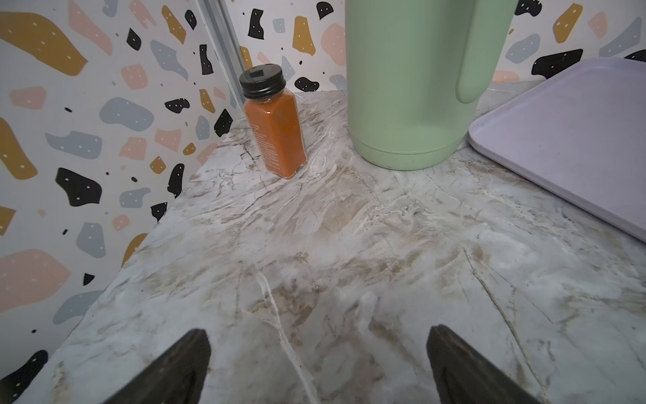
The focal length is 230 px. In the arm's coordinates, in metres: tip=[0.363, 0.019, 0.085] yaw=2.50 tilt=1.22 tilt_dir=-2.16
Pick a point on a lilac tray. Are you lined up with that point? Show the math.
Lilac tray: pixel (566, 135)
Spot straight below the gripper: (334, 371)
Offset right in the picture: about 0.264 m
Offset up in the picture: about 0.196 m
Picture right, in the arm's axes = (cos(yaw), sin(yaw)) = (cos(2.50), sin(2.50)) = (-0.801, 0.598)
Picture up, in the arm's axes = (-sin(yaw), cos(yaw)) = (-0.598, -0.801)
Move = offset right * picture right + offset up * picture up = 0.264 * (-0.801, 0.598) + 0.196 * (-0.598, -0.801) = (-0.329, 0.001) m
Target = tip + move = (0.363, 0.019) + (-0.329, 0.001) = (0.034, 0.020) m
Length of the move = sqrt((-0.329)^2 + 0.001^2) = 0.329 m
Lined up (within 0.02 m)? 0.329 >= 0.02, so no
